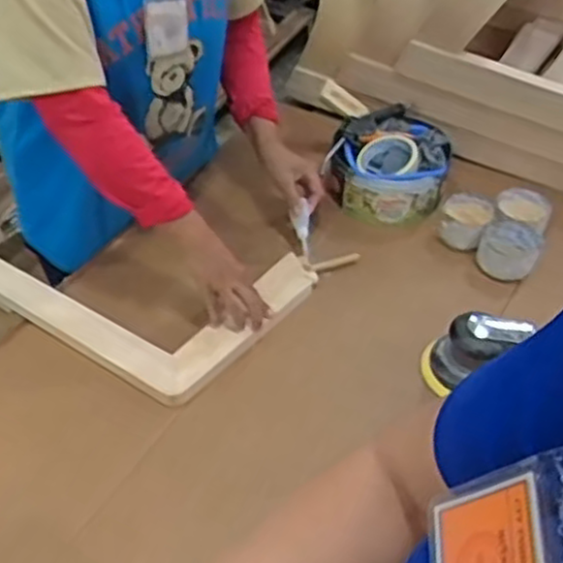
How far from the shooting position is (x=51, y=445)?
0.86 meters

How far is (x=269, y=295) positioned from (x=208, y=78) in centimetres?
31.9

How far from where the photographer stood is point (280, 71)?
2.84 m

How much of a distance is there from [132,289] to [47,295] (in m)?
0.12

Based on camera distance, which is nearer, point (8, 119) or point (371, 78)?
point (8, 119)

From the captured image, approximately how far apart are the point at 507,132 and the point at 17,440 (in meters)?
0.85

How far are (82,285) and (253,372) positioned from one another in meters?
0.31

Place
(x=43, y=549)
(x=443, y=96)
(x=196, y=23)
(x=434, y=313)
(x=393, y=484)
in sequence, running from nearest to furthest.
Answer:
1. (x=393, y=484)
2. (x=43, y=549)
3. (x=196, y=23)
4. (x=434, y=313)
5. (x=443, y=96)

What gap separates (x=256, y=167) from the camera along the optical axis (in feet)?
4.00

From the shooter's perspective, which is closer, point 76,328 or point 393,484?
point 393,484

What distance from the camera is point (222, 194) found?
1.21 m

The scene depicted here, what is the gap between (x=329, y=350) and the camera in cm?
101.2

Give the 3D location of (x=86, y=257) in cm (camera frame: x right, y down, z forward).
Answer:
(-30.7, -3.8, 113.7)

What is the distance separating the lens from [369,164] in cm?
115.8

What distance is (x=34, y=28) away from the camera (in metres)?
0.80

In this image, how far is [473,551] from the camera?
30.0 cm

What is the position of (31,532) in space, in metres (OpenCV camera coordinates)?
(-0.283, 0.284, 0.803)

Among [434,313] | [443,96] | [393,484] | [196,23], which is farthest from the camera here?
[443,96]

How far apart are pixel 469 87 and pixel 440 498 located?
3.105 feet

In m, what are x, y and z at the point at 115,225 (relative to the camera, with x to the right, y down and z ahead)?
(-0.255, -0.086, 1.115)

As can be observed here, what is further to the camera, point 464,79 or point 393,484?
point 464,79

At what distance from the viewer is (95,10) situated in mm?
853

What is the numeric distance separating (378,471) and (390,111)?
33.81 inches
